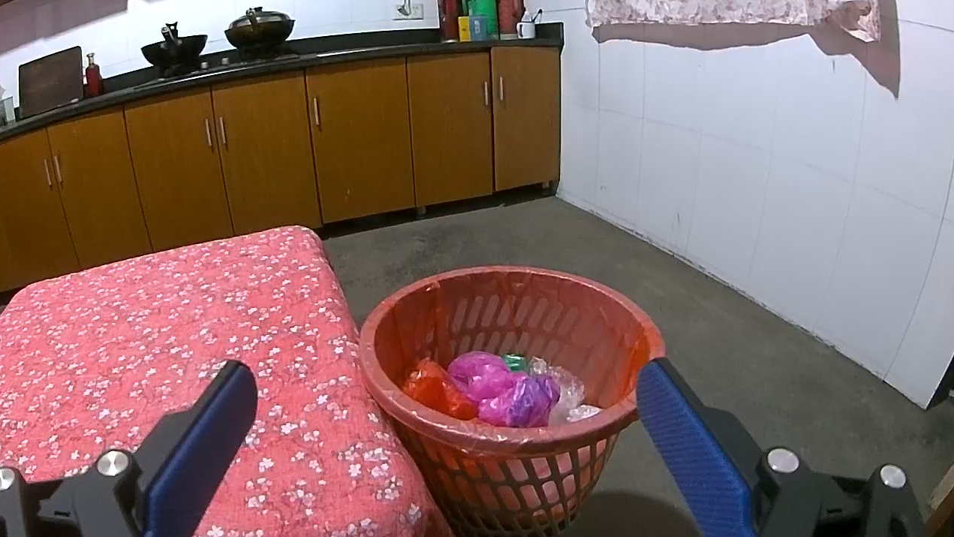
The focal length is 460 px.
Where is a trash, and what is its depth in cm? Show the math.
Location: (428, 383)
Opposite edges: (411, 372), (476, 413)
Span in pixels = √((476 − 411)² + (413 − 372)²) = 77 px
Physical span ≈ 7.8 cm
Depth = focal length × physical span / span in pixels = 460 × 7.8 / 77 = 46.6 cm
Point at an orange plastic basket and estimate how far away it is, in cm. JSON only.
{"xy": [511, 491], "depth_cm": 33.9}
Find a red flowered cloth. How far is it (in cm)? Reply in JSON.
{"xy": [320, 525], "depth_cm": 23.1}
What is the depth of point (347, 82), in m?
1.72
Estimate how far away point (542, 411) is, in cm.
40.7
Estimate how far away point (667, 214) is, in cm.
159.9
